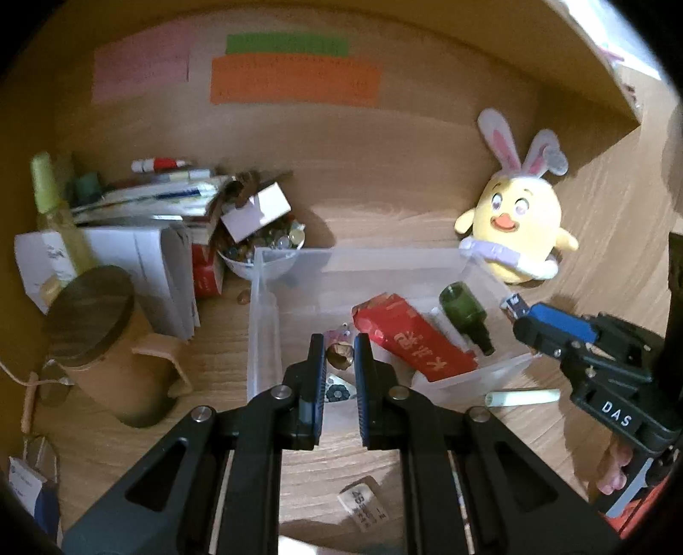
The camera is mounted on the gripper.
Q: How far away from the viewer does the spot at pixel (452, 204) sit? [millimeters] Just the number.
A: 418
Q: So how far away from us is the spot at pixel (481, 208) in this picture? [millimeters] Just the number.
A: 377
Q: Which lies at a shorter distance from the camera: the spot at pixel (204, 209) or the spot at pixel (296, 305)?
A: spot at pixel (204, 209)
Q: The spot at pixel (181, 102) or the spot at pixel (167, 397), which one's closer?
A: spot at pixel (167, 397)
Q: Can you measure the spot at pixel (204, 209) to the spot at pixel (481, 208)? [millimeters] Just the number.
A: 394
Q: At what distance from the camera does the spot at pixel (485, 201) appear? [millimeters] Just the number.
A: 365
